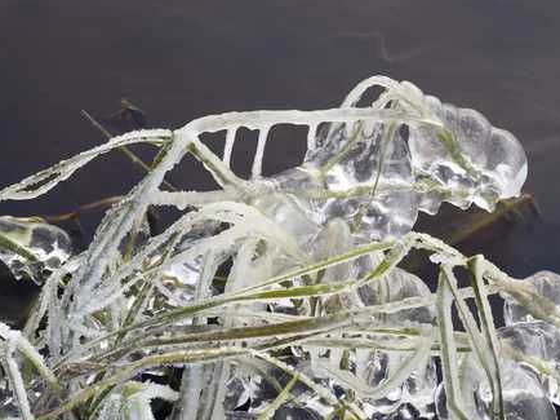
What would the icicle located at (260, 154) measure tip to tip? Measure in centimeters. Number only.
2.3
